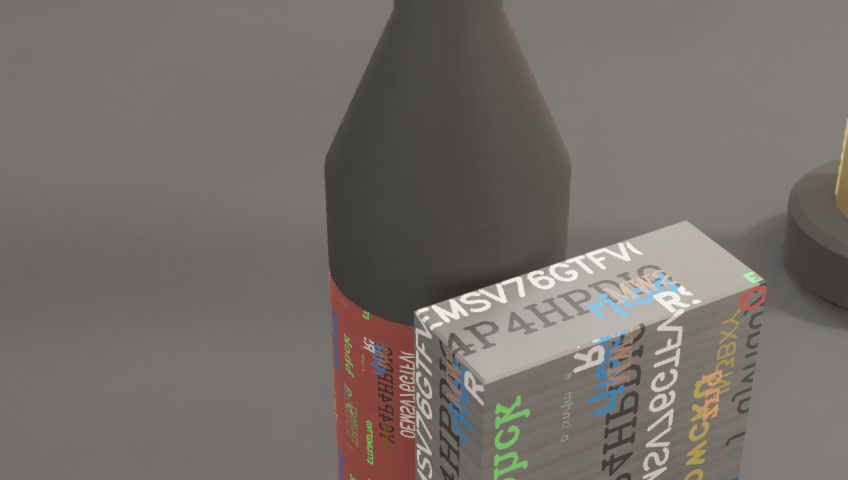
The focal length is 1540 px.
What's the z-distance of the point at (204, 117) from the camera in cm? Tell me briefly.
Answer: About 88.4 cm.
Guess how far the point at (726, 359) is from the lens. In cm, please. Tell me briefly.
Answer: Approximately 45.8 cm.
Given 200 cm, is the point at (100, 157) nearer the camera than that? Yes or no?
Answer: Yes
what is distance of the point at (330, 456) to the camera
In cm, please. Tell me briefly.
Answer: Estimated at 63.9 cm.
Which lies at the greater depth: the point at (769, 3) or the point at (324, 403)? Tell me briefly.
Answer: I'd go with the point at (769, 3).
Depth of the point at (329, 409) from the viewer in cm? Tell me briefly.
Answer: That's 66.4 cm.
